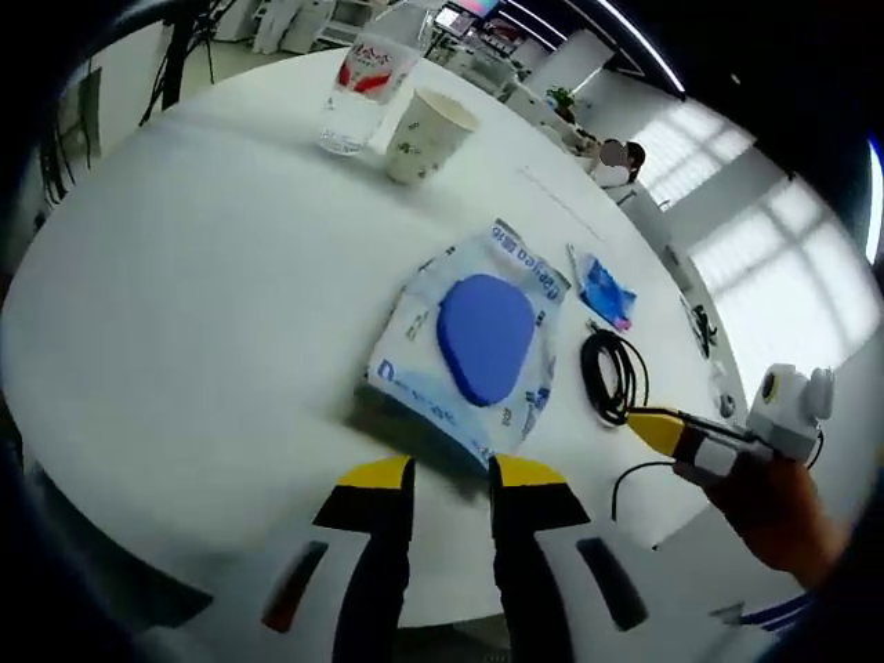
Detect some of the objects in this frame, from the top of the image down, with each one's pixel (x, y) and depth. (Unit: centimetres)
1. green potted plant: [562, 98], 251.8 cm
2. paper cup: [434, 125], 18.5 cm
3. small blue packet: [598, 289], 37.3 cm
4. white blue wipes package: [467, 346], 18.7 cm
5. black coiled cable: [613, 409], 26.7 cm

